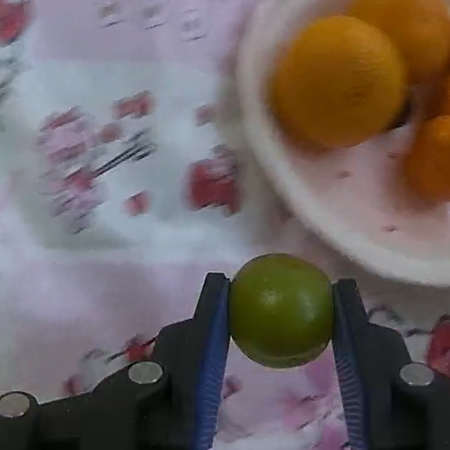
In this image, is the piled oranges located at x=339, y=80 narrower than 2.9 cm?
No.
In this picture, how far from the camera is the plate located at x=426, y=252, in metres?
0.213 m.
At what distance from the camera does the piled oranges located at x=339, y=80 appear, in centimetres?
18.7 cm.
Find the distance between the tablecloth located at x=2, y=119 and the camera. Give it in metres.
0.166 m.
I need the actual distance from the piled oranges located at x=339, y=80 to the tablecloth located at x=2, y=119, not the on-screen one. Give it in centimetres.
15.0 cm.
